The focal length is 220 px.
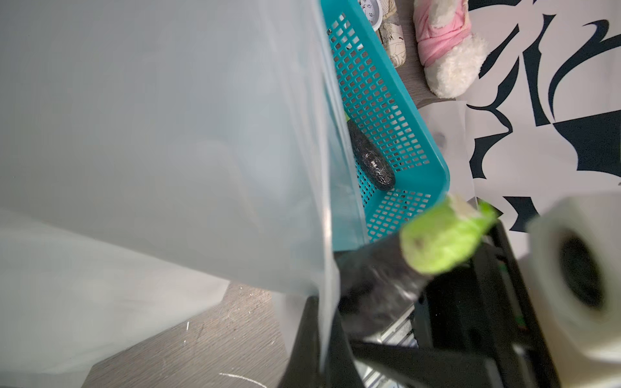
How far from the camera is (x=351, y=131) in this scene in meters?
0.36

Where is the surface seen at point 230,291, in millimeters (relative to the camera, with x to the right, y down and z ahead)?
(-114, 130, 288)

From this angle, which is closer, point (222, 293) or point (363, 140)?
point (222, 293)

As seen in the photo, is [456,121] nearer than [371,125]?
No

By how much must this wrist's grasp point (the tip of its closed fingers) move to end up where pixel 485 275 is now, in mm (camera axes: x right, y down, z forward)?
(83, -9, 12)

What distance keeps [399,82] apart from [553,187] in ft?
1.60

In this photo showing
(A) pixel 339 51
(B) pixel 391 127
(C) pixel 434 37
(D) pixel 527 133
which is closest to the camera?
(A) pixel 339 51

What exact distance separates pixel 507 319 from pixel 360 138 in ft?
0.96

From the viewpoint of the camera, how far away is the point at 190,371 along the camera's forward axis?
262 mm

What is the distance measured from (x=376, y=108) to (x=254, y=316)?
1.110 feet

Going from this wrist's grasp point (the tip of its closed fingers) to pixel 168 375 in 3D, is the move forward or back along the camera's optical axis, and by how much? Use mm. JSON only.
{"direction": "forward", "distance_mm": 156}

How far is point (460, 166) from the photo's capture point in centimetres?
55.2

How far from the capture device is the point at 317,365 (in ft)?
0.20

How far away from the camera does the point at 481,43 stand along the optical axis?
1.366ft

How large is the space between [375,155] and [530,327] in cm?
28.7

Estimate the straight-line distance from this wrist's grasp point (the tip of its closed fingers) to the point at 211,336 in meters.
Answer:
0.26

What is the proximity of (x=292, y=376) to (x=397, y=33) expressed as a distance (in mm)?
494

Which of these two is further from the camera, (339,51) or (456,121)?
(456,121)

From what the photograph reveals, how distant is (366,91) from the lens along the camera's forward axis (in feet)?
1.08

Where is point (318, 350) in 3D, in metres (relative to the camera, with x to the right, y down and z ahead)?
(0.000, 0.047, 0.066)

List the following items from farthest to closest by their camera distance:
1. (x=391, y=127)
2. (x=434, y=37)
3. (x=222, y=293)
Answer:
(x=434, y=37), (x=391, y=127), (x=222, y=293)

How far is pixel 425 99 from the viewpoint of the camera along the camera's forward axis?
0.49m

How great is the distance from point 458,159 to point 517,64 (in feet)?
0.73

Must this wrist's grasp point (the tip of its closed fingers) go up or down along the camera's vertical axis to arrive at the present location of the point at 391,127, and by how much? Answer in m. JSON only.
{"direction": "up", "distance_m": 0.139}

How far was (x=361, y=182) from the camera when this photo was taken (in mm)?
398

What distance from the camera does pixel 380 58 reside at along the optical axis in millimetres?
288

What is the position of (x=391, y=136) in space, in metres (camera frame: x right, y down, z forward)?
(0.125, -0.077, 0.362)
